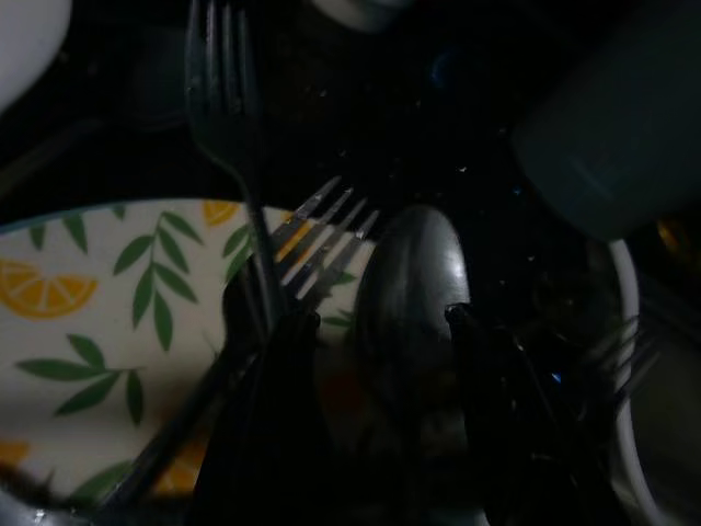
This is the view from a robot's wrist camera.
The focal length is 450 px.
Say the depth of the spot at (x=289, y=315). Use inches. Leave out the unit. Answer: 4.1
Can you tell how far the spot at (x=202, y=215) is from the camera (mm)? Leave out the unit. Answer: 144
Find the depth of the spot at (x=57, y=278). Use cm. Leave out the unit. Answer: 12.3
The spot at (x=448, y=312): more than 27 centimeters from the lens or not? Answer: no
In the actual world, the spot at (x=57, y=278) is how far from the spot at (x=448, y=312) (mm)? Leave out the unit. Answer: 107
